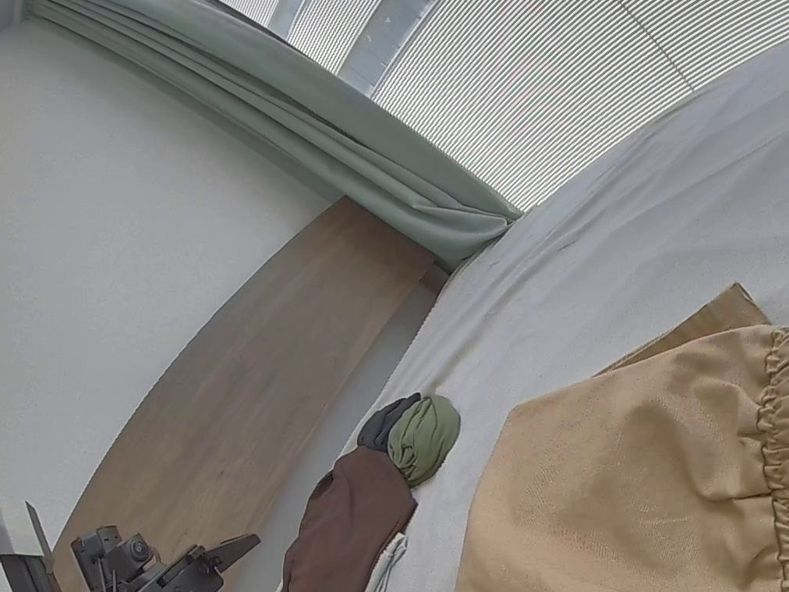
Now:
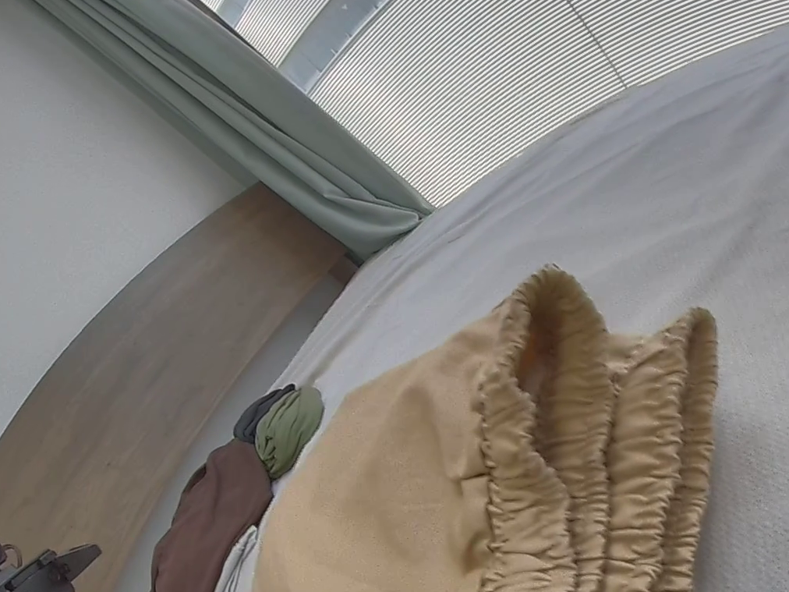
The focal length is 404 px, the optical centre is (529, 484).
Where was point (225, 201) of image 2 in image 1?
[314, 217]
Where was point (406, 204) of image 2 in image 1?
[493, 210]
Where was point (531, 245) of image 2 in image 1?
[673, 256]
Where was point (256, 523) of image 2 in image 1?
[402, 530]
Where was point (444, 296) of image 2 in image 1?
[585, 304]
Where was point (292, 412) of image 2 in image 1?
[430, 422]
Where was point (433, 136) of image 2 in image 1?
[515, 140]
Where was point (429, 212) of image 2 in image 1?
[517, 216]
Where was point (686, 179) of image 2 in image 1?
out of view
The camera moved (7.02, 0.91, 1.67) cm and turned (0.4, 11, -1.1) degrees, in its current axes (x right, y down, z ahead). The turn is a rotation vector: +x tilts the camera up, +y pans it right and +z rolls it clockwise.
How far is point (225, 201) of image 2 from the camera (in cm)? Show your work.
In image 1: (314, 217)
Lens distortion: too large to triangulate
Depth ~ 88.9 cm
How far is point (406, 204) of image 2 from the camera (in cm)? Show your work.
In image 1: (493, 210)
Lens distortion: too large to triangulate
Depth ~ 105.2 cm
